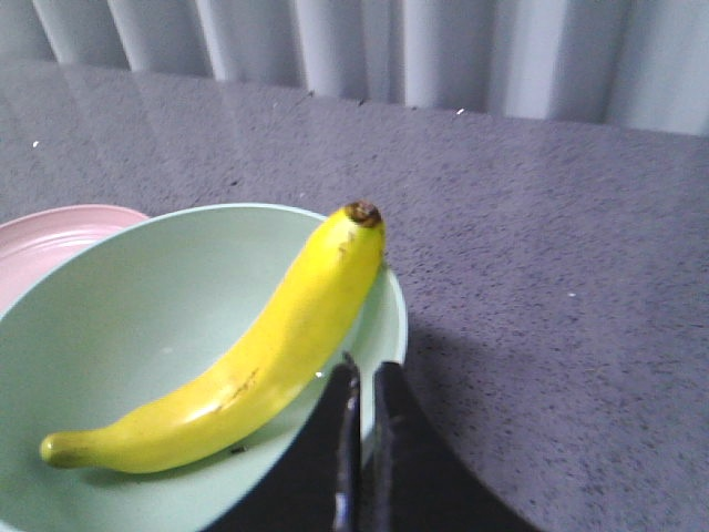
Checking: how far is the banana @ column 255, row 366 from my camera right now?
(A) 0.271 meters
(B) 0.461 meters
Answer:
(A)
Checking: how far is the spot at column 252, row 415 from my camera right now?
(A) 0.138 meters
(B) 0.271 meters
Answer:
(B)
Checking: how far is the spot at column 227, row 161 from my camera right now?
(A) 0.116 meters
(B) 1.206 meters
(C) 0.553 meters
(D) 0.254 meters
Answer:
(C)
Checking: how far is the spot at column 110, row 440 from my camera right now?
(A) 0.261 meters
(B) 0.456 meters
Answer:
(A)
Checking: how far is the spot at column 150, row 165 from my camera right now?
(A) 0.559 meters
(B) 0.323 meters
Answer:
(A)
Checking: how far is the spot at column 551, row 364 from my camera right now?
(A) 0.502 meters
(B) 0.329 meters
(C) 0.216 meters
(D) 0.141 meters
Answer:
(B)
